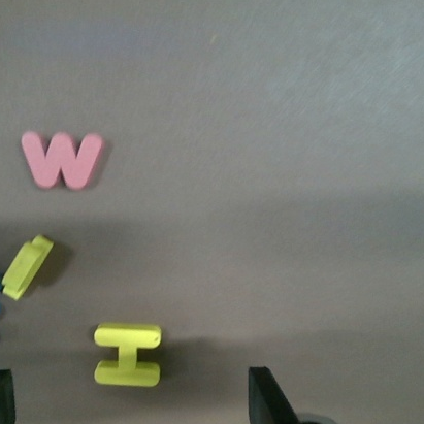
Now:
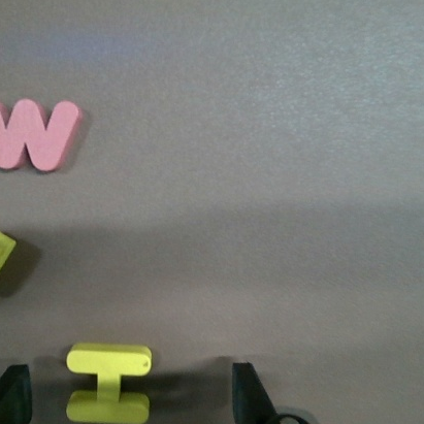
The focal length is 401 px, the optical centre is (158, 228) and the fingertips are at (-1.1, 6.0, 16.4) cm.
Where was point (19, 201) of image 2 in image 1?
[55, 212]
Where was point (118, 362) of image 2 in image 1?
[135, 338]
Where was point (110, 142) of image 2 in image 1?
[127, 164]
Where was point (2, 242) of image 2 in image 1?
[43, 245]
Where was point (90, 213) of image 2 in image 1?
[112, 219]
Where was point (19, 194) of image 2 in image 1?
[55, 206]
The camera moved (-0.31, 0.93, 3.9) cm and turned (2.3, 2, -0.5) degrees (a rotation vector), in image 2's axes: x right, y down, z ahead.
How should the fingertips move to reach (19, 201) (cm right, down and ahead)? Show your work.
Match in image 1: (55, 212)
Lens distortion: small
With the camera's turn undone = (55, 212) rotated by (-2.3, -2, 0.5) degrees = (40, 227)
Parallax in y = 227 − 201 = 26 px
Pixels from centre = 227 − 228 = -1 px
Depth = (focal length × move down − pixels from centre × move ahead) / parallax = (401 × 0.93 − (-1) × 3.9) / 26 = (372.93 − (-3.9)) / 26 = 376.83 / 26 = 14.5 cm
Right of the camera = (x − centre x) × depth / focal length = (19 − 158) × 14.5 / 401 = -5.0 cm
Down from the camera = (y − centre y) × depth / focal length = (201 − 228) × 14.5 / 401 = -1.0 cm
Offset = (right, down, depth) − fingertips = (-5.0, -1.0, 14.5) − (-1.1, 6.0, 16.4) = (-3.9, -7.0, -1.9) cm
Would the fingertips close on that exact spot? no
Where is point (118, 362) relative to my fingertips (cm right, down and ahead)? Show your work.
Match in image 1: (135, 338)
Lens distortion: small
With the camera's turn undone = (135, 338) rotated by (-2.3, -2, 0.5) degrees = (120, 356)
Parallax in y = 356 − 362 = -6 px, too small to triangulate
Estimated depth ≈ 15.0 cm
Right of the camera = (x − centre x) × depth / focal length = (118 − 158) × 15.0 / 401 = -1.5 cm
Down from the camera = (y − centre y) × depth / focal length = (362 − 228) × 15.0 / 401 = 5.0 cm
Offset = (right, down, depth) − fingertips = (-1.5, 5.0, 15.0) − (-1.1, 6.0, 16.4) = (-0.4, -1.0, -1.4) cm
Would the fingertips close on that exact spot? maybe
